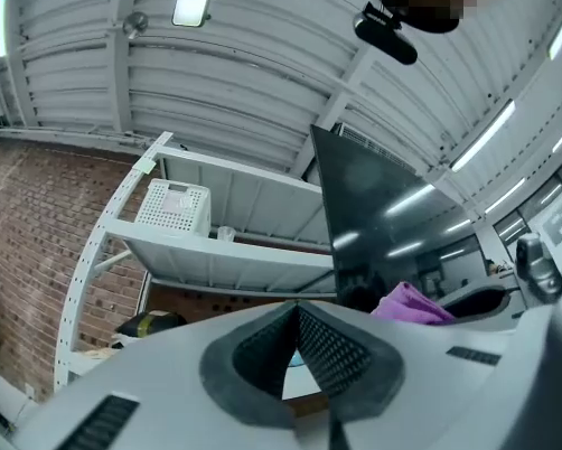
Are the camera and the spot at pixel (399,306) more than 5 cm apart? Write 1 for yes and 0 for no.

1

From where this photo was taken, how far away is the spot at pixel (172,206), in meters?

It's 0.562 m away.

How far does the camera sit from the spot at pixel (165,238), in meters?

Looks like 0.479 m.

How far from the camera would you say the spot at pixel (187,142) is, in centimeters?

That's 169.1 cm.

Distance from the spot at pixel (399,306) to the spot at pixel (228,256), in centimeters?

That's roughly 49.4 cm.

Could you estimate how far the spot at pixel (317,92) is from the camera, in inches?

51.1 in.

